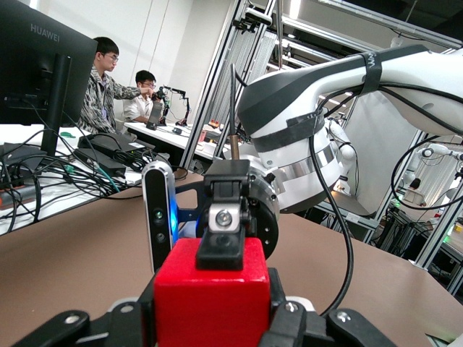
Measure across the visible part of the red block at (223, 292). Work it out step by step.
Actual size: about 4.7 cm
Edges: (154, 292), (269, 292)
Apparent size = 269 - 154 = 115 px
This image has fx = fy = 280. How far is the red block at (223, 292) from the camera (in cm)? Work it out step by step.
Depth = focal length * actual size / apparent size = 280 * 4.7 / 115 = 11.4 cm
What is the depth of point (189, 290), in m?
0.113
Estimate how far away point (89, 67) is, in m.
1.062
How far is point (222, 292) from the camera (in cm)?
11.3
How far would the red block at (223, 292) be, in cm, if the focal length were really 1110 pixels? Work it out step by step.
Depth = focal length * actual size / apparent size = 1110 * 4.7 / 115 = 45.4 cm
